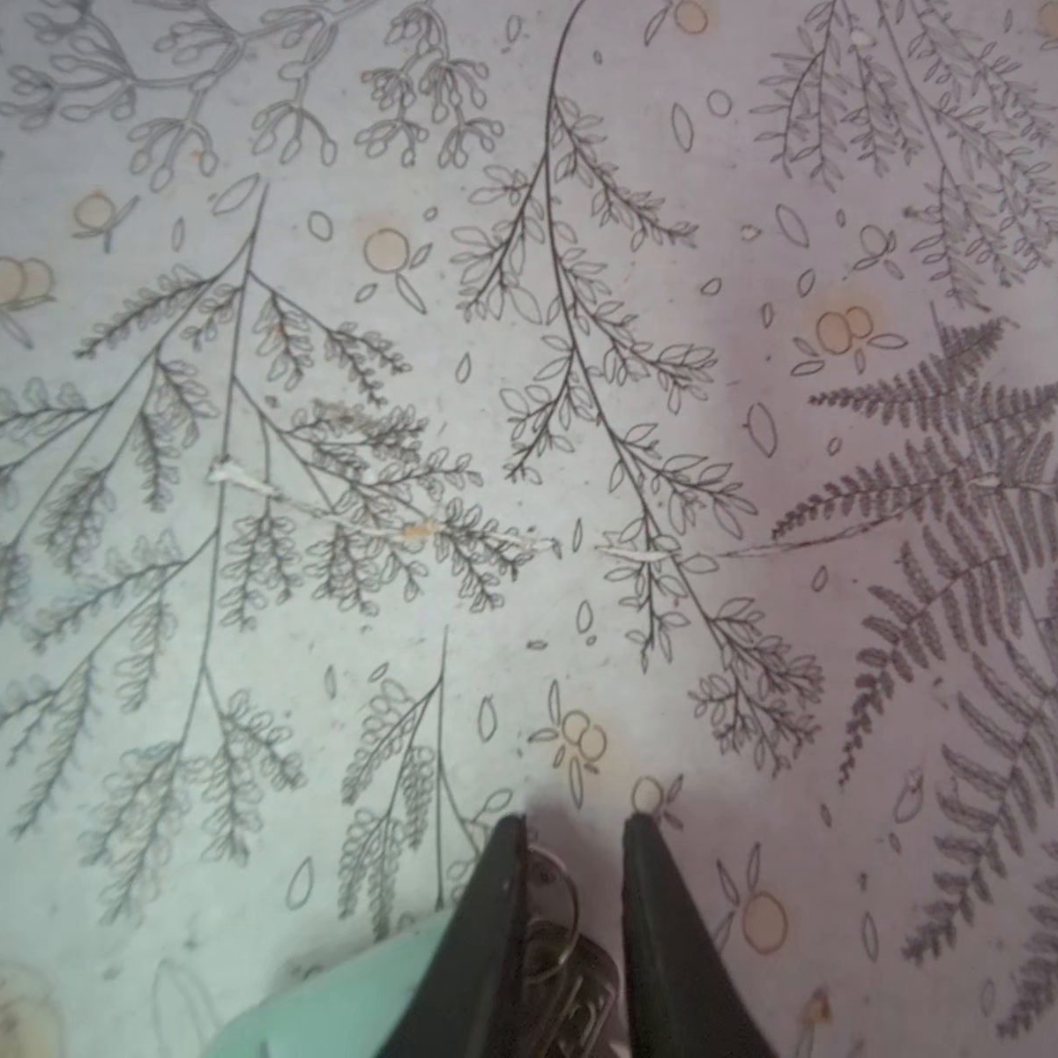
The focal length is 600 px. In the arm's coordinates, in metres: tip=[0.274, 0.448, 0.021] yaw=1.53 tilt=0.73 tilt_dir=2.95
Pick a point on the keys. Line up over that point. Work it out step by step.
Keys: at (561, 945)
Spot straight below the gripper: (562, 843)
Error right in the image ≈ 0.001 m
Error up in the image ≈ -0.014 m
Image right, in the arm's axes = (cos(yaw), sin(yaw)) = (cos(1.53), sin(1.53)) = (0.041, 0.999)
Image up, in the arm's axes = (-sin(yaw), cos(yaw)) = (-0.999, 0.041)
Move = error right * image right + error up * image up = 0.001 * (0.041, 0.999) + (-0.014) * (-0.999, 0.041) = (0.014, 0.000) m
Goal = tip + move = (0.274, 0.448) + (0.014, 0.000) = (0.288, 0.448) m
Distance to move = sqrt(0.014^2 + 0.000^2) = 0.014 m
Already lined up (within 0.02 m)? 0.014 < 0.02, so yes
